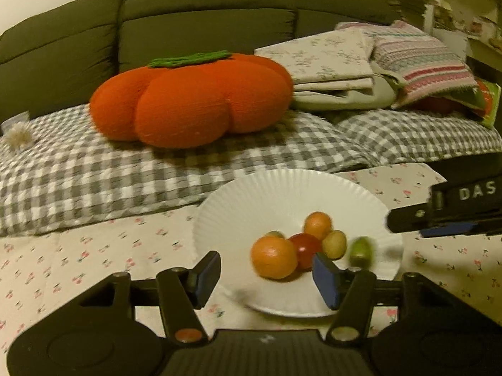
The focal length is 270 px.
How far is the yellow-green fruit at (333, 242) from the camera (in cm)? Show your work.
Real size ≈ 2.4 cm
Edges: (326, 235), (344, 253)
Size in the image = √((344 − 326)² + (253 − 235)²) = 25 px
Depth = focal length × real size / size in the image = 270 × 2.4 / 25 = 25.9 cm
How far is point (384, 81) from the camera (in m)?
0.527
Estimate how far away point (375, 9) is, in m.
0.831
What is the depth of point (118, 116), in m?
0.310
